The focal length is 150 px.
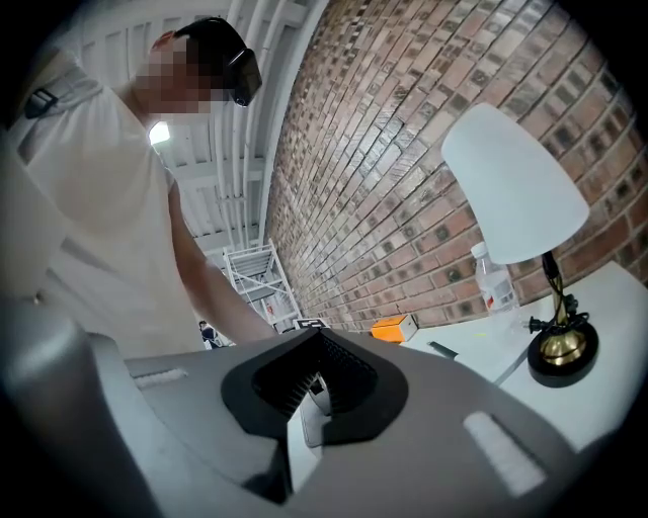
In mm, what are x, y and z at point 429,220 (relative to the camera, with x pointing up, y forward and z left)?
(113, 426, -337)

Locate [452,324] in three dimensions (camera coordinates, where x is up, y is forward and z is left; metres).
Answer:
(-0.243, 0.418, -0.450)

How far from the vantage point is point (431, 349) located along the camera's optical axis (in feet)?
1.40

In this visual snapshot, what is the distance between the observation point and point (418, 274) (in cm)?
49.9

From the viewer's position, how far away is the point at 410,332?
545 millimetres

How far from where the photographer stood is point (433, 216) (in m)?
0.41

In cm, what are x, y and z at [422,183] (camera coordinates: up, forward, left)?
(23.0, 41.5, -31.6)

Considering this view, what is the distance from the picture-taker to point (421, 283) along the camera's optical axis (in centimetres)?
49.4

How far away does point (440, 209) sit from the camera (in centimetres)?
38.7

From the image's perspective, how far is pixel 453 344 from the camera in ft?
1.21

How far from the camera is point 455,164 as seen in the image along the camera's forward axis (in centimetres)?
31.3

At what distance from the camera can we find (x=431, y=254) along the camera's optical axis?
1.452 feet

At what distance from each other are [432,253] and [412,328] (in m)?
0.33
